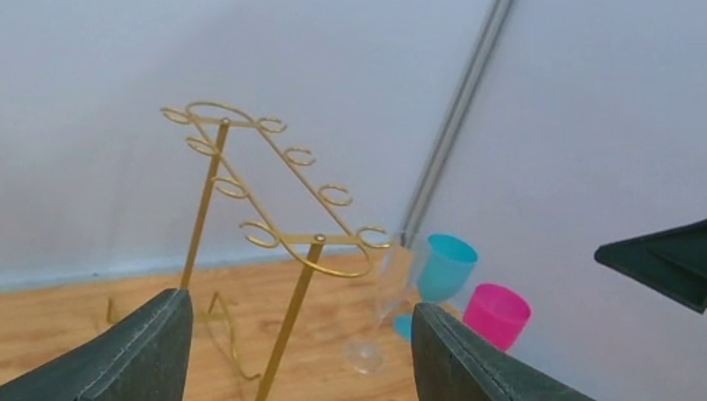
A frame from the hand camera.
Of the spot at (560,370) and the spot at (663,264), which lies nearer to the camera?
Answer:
It's the spot at (663,264).
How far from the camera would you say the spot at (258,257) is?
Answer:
Somewhere near 106.1 cm.
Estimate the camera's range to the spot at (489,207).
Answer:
The camera is 112.9 cm from the spot at (489,207).
